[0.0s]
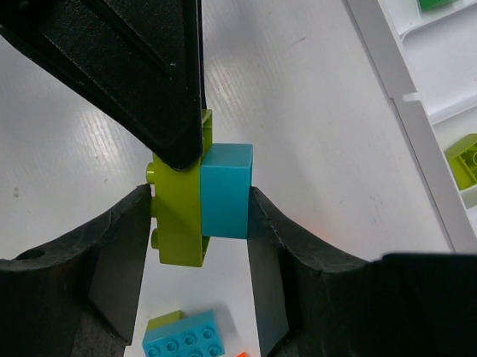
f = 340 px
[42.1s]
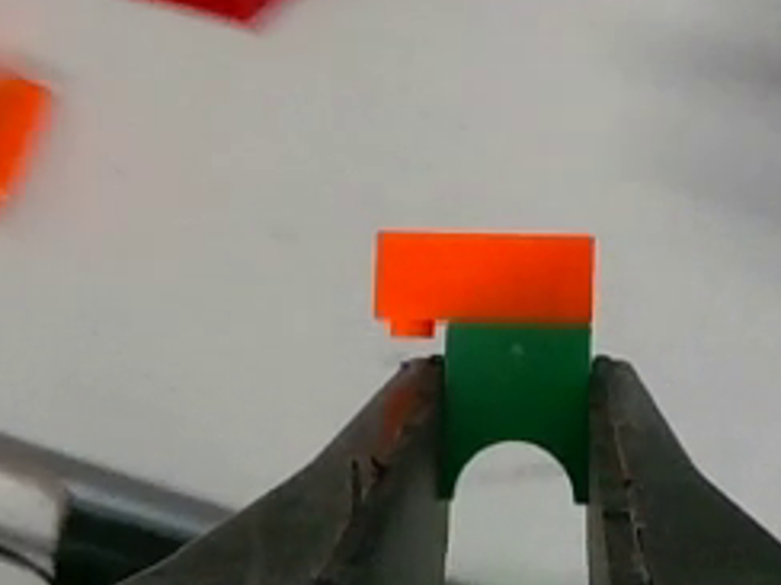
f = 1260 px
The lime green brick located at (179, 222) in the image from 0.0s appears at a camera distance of 13.8 cm.
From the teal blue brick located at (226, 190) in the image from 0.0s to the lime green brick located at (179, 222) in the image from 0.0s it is 2.5 cm.
